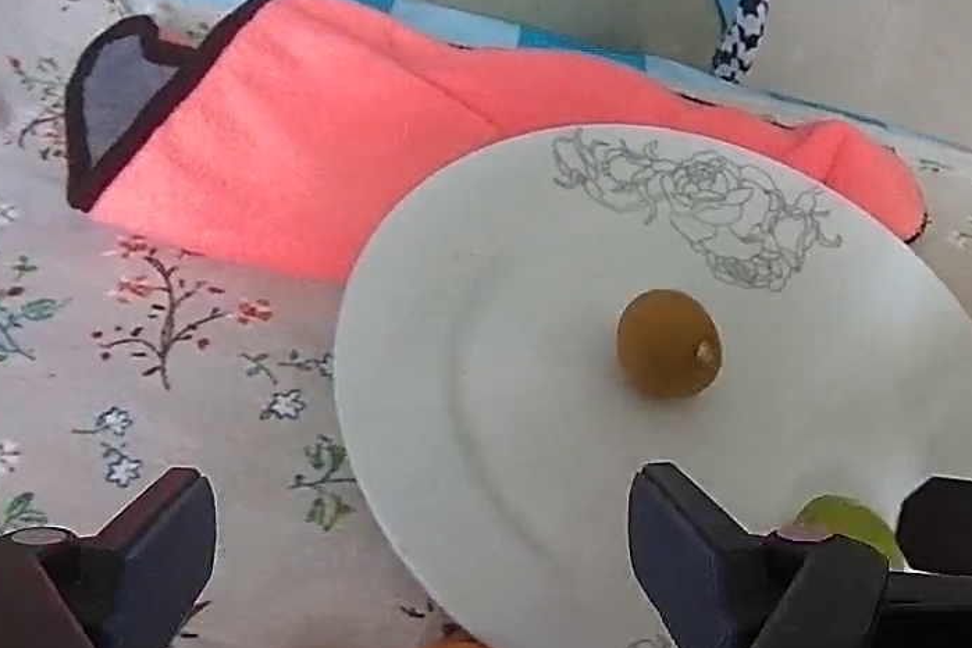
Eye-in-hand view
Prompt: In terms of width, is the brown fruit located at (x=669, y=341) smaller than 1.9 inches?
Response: yes

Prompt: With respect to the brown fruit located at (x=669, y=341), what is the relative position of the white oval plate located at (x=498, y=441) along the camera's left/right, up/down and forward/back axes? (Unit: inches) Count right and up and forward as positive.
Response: [-1.9, -0.9, -0.7]

